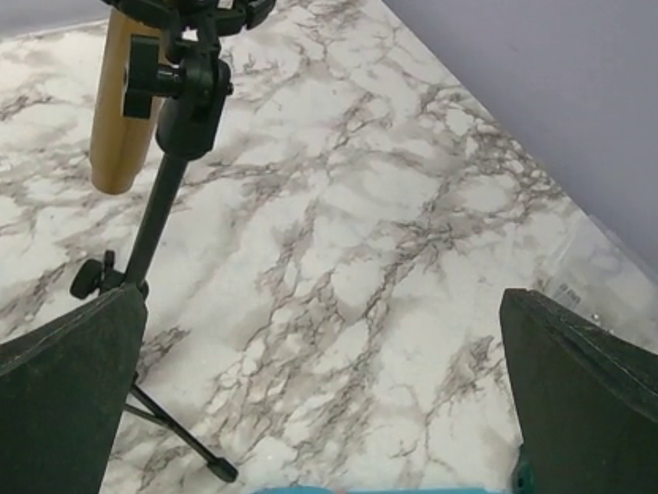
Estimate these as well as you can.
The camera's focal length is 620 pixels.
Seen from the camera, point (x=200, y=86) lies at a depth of 21 cm.
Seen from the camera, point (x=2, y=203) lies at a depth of 49 cm.
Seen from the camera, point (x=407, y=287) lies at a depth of 62 cm.
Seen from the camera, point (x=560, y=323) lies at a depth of 12 cm.
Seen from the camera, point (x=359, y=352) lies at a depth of 55 cm.
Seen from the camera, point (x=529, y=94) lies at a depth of 84 cm.
